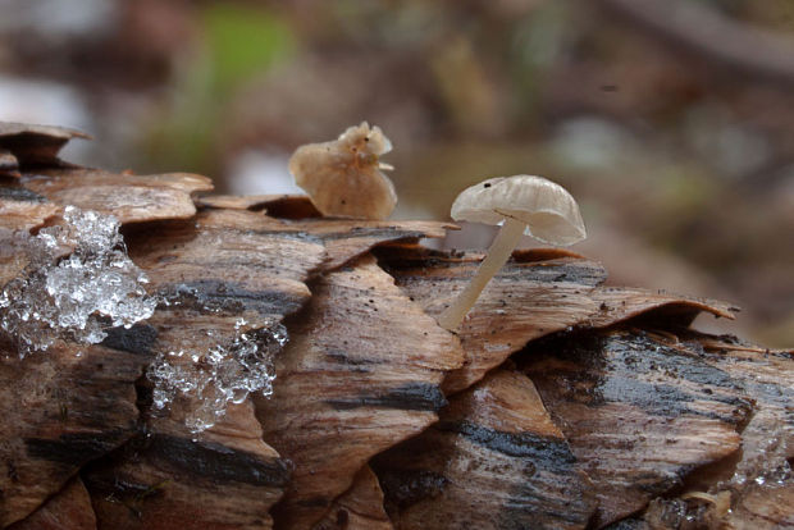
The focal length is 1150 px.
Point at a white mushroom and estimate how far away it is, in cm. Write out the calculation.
Pixel: (518, 219)
Edge pixels: (438, 323), (555, 183)
Span in the image = √((555 − 438)² + (323 − 183)²) = 182 px
Real span ≈ 1.0 cm
Distance from the camera = focal length × real span ÷ span in the image = 1150 × 1.0 ÷ 182 = 6.3 cm
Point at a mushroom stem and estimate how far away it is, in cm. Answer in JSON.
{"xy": [483, 273], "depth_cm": 6.6}
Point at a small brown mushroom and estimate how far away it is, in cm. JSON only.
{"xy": [347, 174], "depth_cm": 7.7}
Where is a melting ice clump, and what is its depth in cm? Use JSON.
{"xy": [218, 374], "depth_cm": 6.1}
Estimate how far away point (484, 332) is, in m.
0.066
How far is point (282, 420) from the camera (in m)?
0.061
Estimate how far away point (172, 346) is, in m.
0.062
